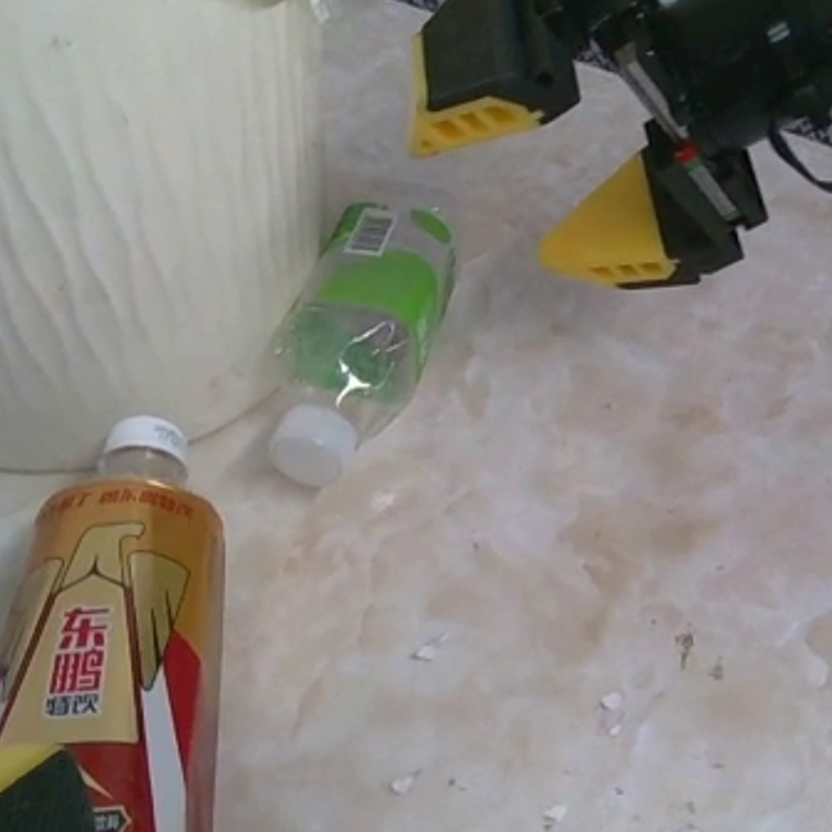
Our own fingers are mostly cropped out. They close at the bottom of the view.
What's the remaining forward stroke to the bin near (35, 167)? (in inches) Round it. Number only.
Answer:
9
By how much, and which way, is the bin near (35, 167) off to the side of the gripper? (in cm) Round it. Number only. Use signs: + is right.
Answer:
-17
